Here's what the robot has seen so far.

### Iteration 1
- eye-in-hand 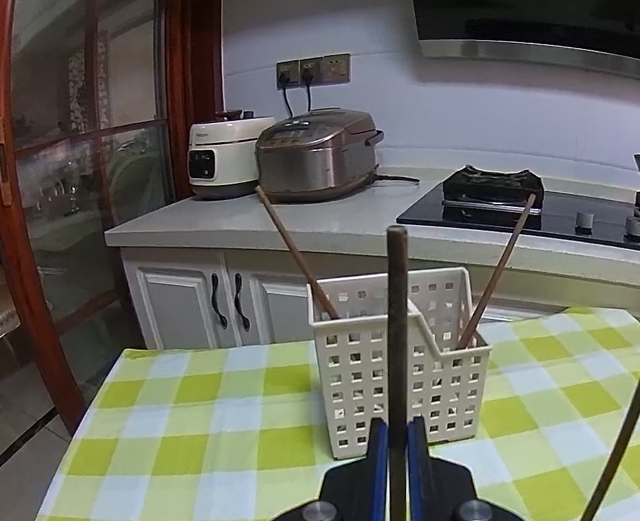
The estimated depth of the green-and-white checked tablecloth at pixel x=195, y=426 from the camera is 41.8 cm.

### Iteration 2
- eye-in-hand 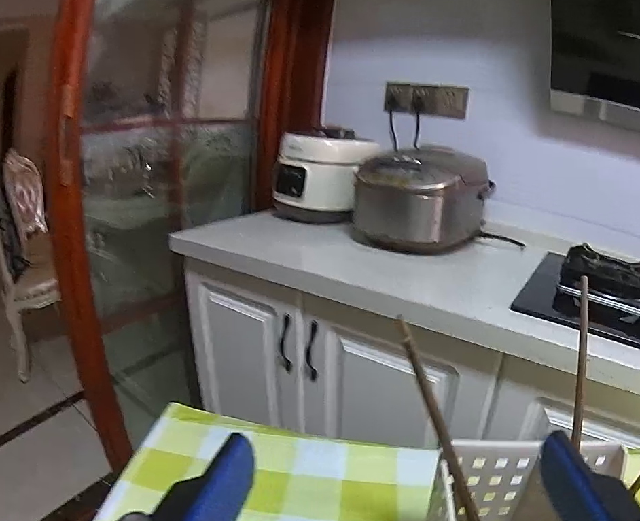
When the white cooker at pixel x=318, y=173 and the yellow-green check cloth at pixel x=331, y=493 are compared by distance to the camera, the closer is the yellow-green check cloth.
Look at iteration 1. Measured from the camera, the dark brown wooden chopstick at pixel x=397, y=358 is 11.0 cm away.

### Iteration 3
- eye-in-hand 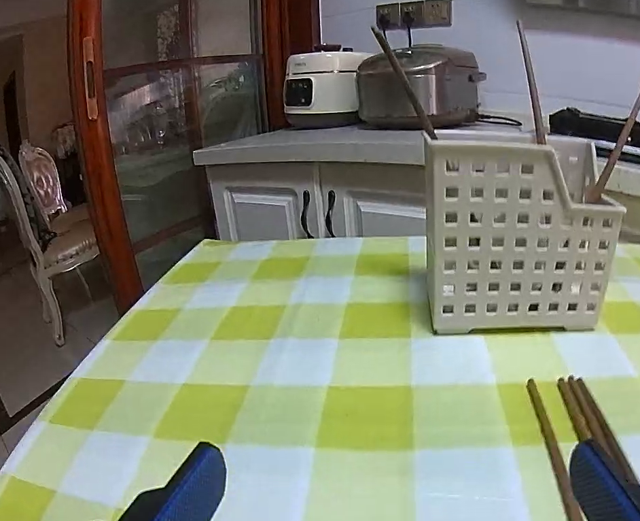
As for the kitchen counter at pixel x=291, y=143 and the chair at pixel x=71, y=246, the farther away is the chair.
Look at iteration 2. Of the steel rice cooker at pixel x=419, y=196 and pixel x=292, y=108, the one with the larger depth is pixel x=292, y=108.
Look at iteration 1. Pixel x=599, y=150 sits 95.6 cm from the camera.
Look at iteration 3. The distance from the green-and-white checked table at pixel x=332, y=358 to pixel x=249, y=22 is 139.2 cm.
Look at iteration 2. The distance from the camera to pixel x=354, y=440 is 79.9 cm.
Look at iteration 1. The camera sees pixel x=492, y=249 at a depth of 61.4 cm.
